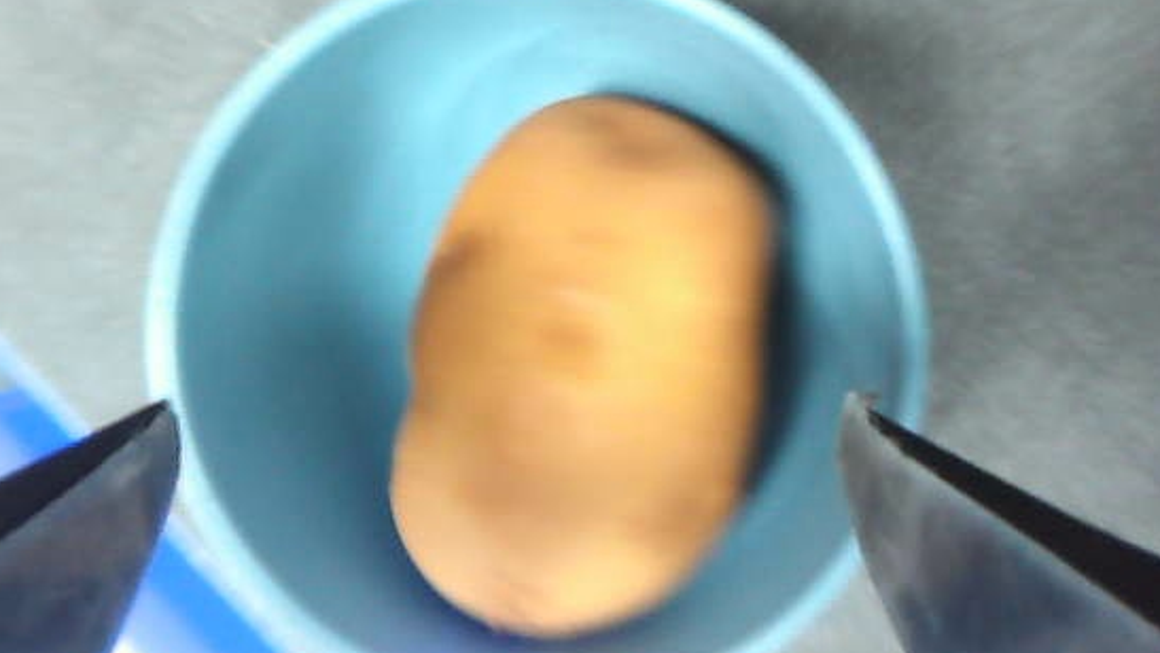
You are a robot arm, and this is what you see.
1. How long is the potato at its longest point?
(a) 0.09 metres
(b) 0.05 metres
(a) 0.09 metres
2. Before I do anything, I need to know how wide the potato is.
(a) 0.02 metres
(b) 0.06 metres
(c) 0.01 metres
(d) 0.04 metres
(b) 0.06 metres
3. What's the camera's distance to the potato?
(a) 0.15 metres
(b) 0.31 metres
(a) 0.15 metres
